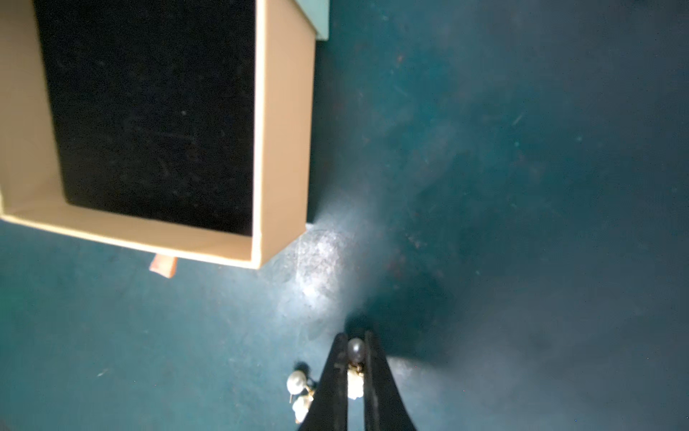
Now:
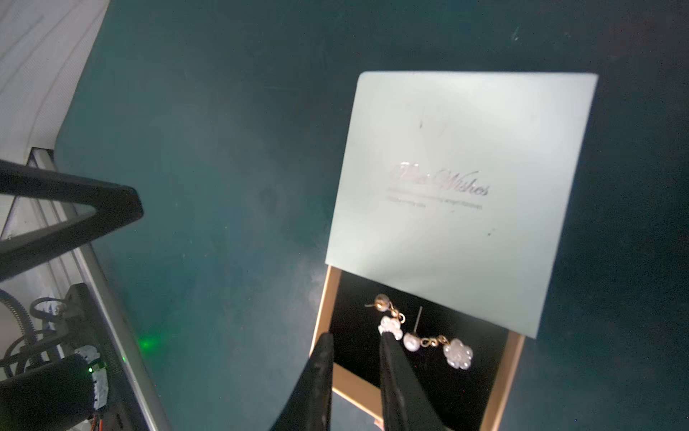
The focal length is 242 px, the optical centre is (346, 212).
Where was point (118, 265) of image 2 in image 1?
out of view
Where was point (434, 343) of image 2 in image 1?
moved
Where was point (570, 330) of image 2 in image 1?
[419, 48]
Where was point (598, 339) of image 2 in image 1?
[452, 48]
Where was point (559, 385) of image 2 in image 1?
[412, 136]
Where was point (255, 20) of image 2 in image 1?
out of view
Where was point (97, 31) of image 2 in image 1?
out of view
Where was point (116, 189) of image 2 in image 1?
moved
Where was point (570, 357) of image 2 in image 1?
[421, 89]
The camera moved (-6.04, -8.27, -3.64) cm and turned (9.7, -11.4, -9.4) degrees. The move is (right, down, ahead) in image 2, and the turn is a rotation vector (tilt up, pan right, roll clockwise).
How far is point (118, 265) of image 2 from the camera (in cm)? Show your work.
Match in image 1: out of view, so can't triangulate
Depth ≈ 26.8 cm
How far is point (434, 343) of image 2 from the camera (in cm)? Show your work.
Match in image 1: it moved, so can't triangulate
Depth ≈ 11.9 cm
